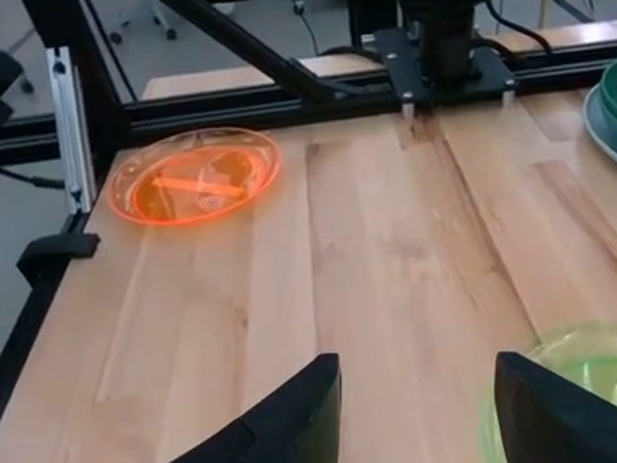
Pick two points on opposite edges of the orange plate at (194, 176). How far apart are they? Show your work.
Actual size: about 15.4 cm
Edges: (109, 194), (279, 160)
Size in the image = sqrt((279 - 109)^2 + (194 - 160)^2) = 173 px
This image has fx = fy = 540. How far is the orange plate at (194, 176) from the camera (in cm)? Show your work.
Depth = focal length * actual size / size in the image = 540 * 15.4 / 173 = 48.1 cm
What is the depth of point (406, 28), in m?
0.646
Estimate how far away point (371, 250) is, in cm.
40.0
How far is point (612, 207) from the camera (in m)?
0.414
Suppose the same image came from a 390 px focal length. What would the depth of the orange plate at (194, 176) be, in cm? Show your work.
Depth = focal length * actual size / size in the image = 390 * 15.4 / 173 = 34.7 cm
